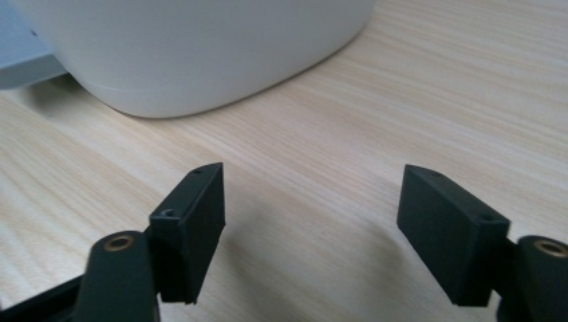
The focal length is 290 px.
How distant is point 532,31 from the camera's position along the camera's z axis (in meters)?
0.18

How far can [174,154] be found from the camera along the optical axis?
13.0 centimetres

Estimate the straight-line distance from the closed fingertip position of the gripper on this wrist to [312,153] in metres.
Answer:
0.02

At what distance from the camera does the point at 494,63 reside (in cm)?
16.3

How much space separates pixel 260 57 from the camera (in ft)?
0.43

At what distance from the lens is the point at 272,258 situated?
0.11m

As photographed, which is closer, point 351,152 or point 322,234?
point 322,234

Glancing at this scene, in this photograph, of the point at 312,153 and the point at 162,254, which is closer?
the point at 162,254

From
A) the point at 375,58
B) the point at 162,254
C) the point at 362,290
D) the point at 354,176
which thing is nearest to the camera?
the point at 162,254

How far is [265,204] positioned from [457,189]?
6.8cm

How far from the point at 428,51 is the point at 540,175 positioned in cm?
8.7

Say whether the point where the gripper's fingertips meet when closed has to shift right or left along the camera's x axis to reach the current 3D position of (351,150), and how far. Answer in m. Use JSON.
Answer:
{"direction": "right", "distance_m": 0.022}

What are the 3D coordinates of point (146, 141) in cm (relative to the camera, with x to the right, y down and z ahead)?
(-6.3, -0.9, 13.4)

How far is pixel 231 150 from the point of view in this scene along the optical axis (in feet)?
0.43

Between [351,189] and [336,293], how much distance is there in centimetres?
4.1

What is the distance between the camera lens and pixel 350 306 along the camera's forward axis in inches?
3.82

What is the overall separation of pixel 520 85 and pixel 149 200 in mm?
193

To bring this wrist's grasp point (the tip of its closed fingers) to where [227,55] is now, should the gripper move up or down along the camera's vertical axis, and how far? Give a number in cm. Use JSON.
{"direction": "up", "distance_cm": 5.0}

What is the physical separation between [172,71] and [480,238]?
0.379 ft

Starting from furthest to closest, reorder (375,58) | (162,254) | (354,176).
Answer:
(375,58), (354,176), (162,254)

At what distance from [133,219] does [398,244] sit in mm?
102

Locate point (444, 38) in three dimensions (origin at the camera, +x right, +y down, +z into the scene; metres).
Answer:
(0.098, -0.074, 0.176)

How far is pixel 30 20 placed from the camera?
106mm

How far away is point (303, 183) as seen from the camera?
12.2cm

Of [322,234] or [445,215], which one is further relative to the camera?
[322,234]

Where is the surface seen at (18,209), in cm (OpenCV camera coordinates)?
(-10.6, 2.0, 11.6)

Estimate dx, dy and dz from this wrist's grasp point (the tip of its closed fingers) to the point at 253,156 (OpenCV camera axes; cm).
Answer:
(-2.2, -0.9, 1.7)
